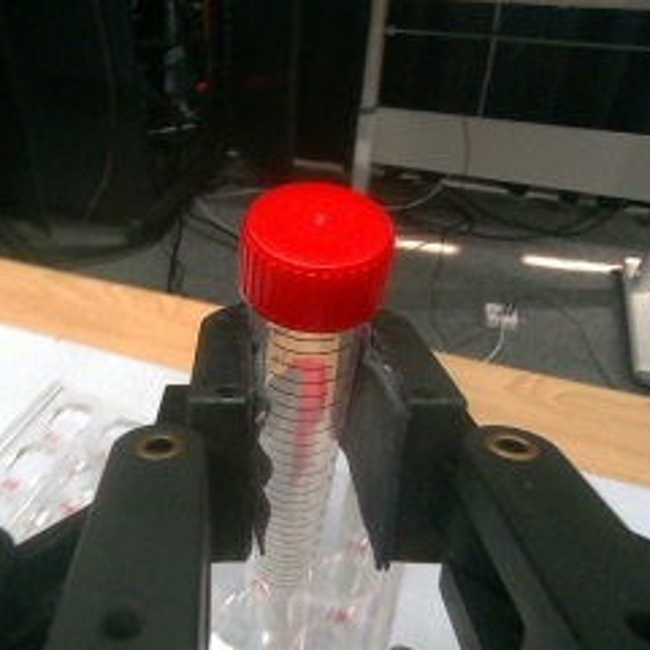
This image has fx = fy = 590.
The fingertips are 17.7 cm off the tabletop.
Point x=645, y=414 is 0.0 cm above the tabletop.
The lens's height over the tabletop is 24.7 cm.
